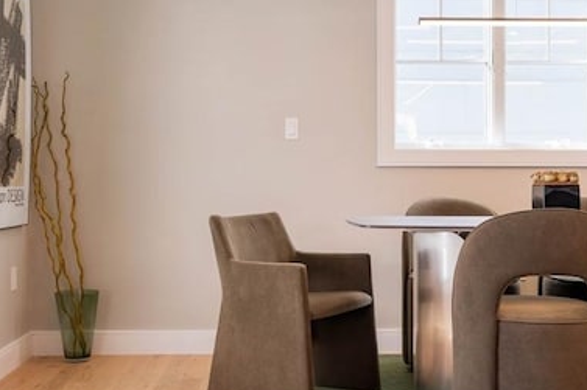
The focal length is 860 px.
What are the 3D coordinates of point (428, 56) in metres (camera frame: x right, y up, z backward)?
(0.76, 0.78, -4.77)

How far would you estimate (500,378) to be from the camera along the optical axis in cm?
278

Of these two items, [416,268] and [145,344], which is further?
[145,344]

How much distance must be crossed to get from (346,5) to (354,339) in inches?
75.6

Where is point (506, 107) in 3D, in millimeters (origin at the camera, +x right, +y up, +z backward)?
(1196, 490, -4732)

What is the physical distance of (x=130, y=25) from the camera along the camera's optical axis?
4.73m

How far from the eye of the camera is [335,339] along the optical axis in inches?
146

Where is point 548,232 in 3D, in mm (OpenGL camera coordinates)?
(821, -120, -2704)

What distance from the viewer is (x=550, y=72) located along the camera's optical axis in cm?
474

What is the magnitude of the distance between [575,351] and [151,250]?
262 cm

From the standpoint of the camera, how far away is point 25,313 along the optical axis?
4659 millimetres

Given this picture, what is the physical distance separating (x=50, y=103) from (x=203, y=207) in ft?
3.25

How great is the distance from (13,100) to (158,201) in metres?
0.91

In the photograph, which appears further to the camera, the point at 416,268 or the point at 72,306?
the point at 72,306

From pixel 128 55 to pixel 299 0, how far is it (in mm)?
976

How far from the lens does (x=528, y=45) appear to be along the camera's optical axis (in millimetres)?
4753

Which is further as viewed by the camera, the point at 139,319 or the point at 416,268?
the point at 139,319

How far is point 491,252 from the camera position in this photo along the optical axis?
2.75 meters

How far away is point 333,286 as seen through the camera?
12.9ft

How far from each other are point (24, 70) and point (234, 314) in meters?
1.87

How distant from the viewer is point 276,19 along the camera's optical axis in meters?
4.69
